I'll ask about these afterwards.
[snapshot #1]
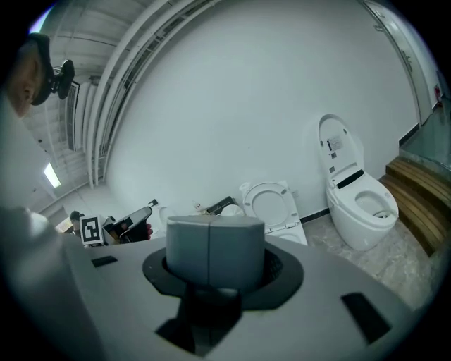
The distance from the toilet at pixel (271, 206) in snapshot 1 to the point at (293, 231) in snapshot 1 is 0.26 meters.
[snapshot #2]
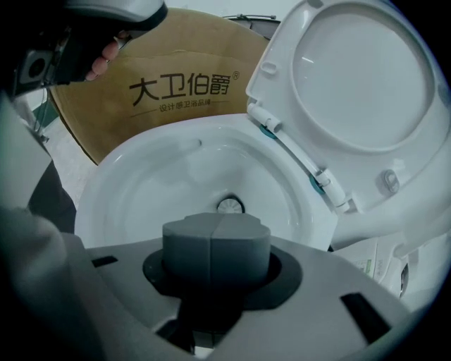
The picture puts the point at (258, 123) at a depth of 0.24 meters.
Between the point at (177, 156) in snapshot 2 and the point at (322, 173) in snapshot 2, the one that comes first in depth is the point at (322, 173) in snapshot 2.
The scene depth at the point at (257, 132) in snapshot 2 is 0.23 meters.
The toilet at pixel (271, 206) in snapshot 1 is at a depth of 0.71 meters.
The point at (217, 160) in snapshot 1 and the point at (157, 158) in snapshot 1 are 0.84 meters apart.
